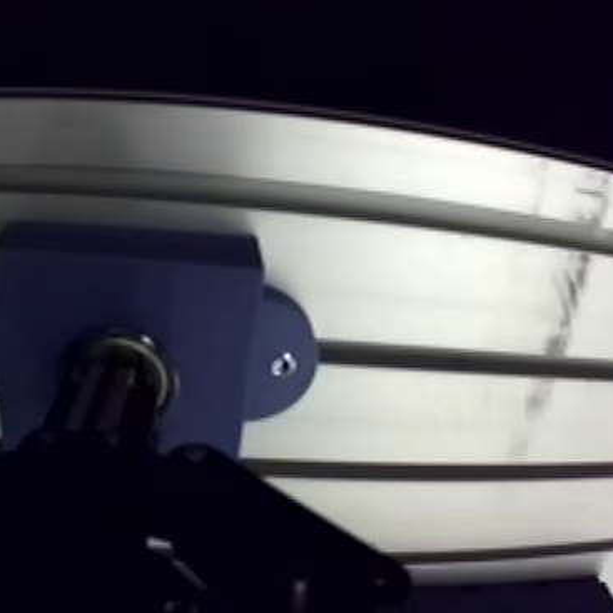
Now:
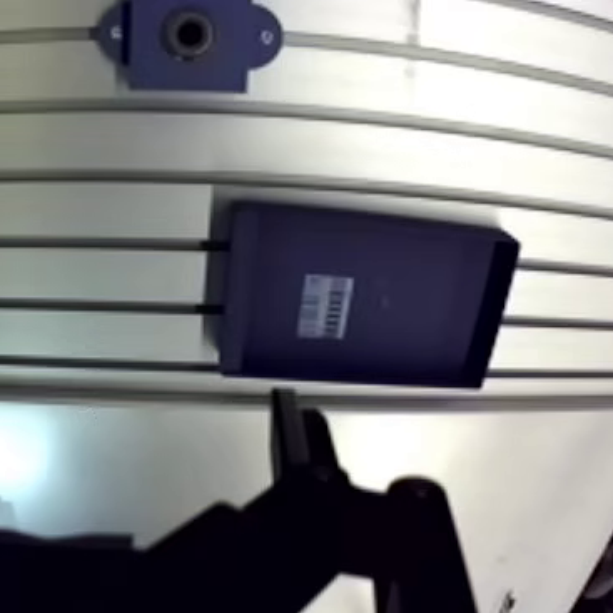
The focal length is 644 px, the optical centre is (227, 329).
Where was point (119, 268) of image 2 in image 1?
out of view
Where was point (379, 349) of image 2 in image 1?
out of view
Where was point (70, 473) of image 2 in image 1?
out of view
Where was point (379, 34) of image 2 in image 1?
[498, 339]
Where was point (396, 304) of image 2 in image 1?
out of view
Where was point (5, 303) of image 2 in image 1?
out of view
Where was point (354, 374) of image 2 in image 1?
out of view
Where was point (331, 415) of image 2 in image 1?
out of view
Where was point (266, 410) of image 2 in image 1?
out of view
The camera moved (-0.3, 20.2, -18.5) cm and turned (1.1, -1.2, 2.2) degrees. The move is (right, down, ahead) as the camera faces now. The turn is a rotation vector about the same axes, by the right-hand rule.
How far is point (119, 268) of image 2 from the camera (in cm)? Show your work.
Same point in image 1: out of view, so can't triangulate
Depth ≈ 46.2 cm
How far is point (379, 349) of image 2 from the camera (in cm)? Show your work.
Same point in image 1: out of view, so can't triangulate
Depth ≈ 48.9 cm
